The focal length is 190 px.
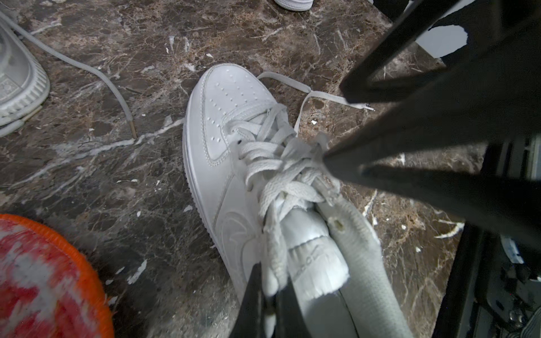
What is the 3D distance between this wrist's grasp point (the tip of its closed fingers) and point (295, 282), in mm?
17

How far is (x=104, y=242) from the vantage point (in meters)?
0.155

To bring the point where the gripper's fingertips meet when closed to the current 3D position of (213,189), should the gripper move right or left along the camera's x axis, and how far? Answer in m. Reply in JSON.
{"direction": "left", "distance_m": 0.039}

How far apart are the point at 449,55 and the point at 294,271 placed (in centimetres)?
55.9

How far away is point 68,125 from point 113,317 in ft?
0.533

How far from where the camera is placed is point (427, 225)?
0.772 feet

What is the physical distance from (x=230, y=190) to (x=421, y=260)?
237 millimetres

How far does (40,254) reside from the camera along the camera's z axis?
13.7 cm

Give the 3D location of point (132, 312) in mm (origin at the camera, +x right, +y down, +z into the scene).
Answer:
(-101, 107, 145)

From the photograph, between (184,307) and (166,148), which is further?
(166,148)

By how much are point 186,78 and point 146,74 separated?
0.043 m

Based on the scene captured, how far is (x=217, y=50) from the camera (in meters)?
0.251

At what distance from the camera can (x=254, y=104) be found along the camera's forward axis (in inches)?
6.13

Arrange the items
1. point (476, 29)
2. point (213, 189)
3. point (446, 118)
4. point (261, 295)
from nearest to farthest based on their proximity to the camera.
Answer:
point (446, 118), point (261, 295), point (213, 189), point (476, 29)

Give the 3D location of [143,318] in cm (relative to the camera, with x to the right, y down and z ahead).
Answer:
(-9.4, 11.1, 14.5)

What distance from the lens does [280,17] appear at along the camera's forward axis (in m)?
0.303

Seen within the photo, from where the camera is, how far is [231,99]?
16.2 cm

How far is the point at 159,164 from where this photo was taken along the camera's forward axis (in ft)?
0.608

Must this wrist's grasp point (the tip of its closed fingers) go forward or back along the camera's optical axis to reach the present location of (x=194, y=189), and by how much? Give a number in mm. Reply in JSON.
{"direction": "forward", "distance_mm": 64}

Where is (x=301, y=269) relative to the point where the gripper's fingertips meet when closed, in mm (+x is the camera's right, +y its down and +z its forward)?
(18, 1, 3)

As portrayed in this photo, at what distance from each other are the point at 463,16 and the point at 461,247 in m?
0.414

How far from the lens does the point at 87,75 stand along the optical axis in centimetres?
19.8

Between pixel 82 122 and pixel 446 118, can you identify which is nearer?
pixel 446 118

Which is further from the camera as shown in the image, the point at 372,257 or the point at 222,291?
the point at 222,291

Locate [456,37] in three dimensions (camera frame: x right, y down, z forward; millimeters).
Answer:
(393, -243, 388)

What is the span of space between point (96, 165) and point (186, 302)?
13.8cm

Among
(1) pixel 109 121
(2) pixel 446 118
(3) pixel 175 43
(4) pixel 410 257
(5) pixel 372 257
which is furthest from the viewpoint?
(3) pixel 175 43
